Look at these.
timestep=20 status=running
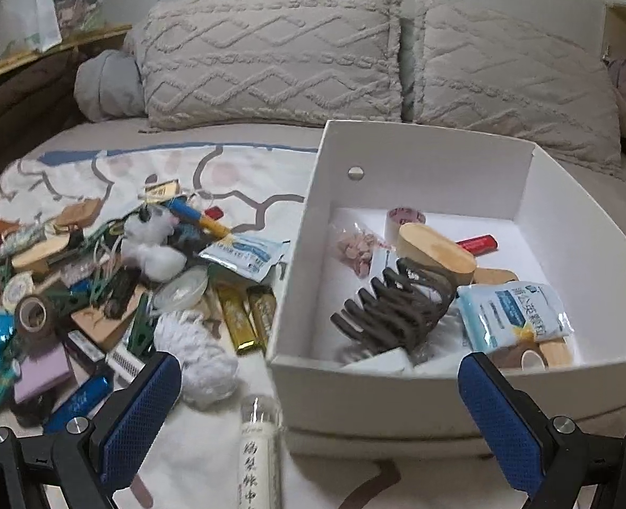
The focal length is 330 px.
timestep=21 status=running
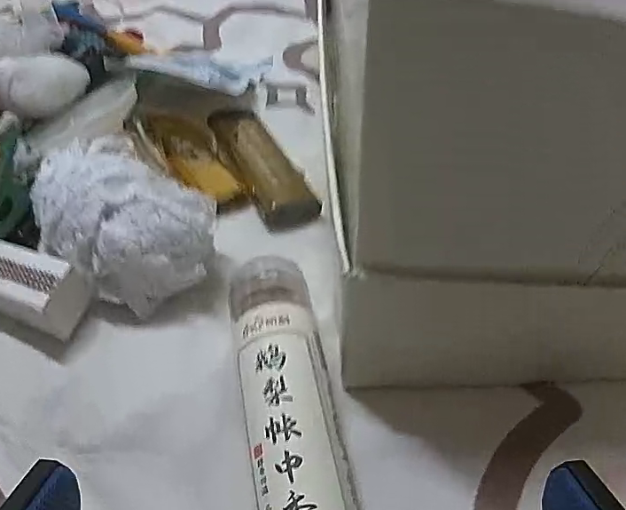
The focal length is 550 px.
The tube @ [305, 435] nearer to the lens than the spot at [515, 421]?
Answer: Yes.
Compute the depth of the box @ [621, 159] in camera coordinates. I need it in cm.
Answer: Roughly 10.1 cm.
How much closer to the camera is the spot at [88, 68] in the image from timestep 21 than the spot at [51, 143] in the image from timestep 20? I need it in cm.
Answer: 44.6 cm.
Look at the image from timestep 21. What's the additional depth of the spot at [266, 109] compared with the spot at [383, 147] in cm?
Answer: Roughly 16.4 cm.
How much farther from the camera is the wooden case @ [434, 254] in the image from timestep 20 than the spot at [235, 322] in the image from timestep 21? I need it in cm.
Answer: 12.0 cm.
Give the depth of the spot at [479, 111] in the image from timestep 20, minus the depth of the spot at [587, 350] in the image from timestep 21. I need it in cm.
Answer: 49.3 cm.
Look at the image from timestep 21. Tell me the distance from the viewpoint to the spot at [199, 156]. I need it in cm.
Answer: Roughly 22.4 cm.
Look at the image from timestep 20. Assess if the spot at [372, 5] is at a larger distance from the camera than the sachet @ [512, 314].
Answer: Yes.
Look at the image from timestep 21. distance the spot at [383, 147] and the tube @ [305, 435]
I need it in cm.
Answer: Roughly 6.6 cm.
